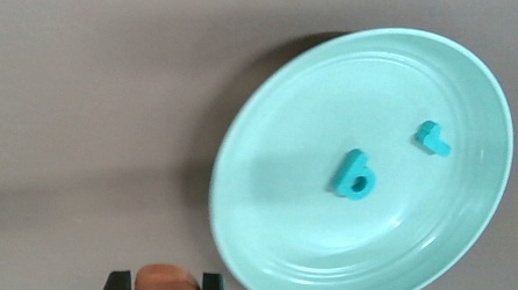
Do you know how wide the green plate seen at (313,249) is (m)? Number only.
0.197
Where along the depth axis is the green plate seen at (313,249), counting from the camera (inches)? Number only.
12.5
